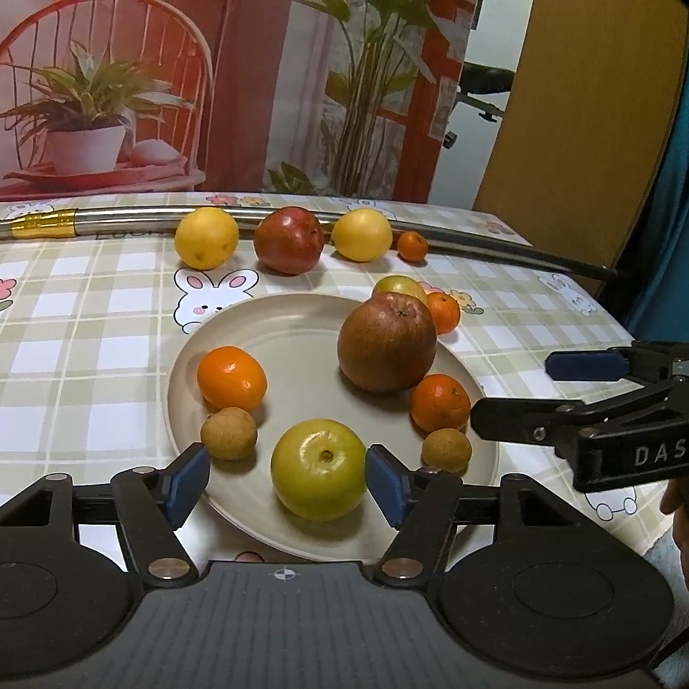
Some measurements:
Which is nearer to the camera, would you say: the small mandarin at 412,247 or the beige plate at 293,339? Answer in a sentence. -> Checking the small mandarin at 412,247 against the beige plate at 293,339, the one with less depth is the beige plate.
Which is nearer to the camera, would you say: the big brown-red apple at 387,342 or the metal rod at 123,223? Answer in a sentence. -> Checking the big brown-red apple at 387,342 against the metal rod at 123,223, the one with less depth is the big brown-red apple.
Which is nearer to the camera, would you say: the red apple at 289,240 or the green apple at 318,468? Answer in a sentence. -> Checking the red apple at 289,240 against the green apple at 318,468, the one with less depth is the green apple.
Exceeds 4 cm in width: the red apple at 289,240? (Y/N) -> Y
